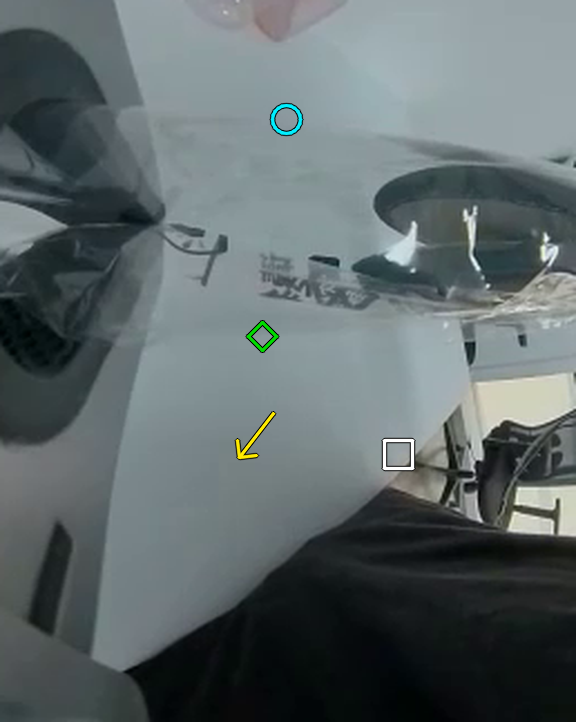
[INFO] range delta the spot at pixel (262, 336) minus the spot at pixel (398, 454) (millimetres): -138
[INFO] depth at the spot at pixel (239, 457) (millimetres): 263
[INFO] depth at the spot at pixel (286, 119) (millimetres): 302
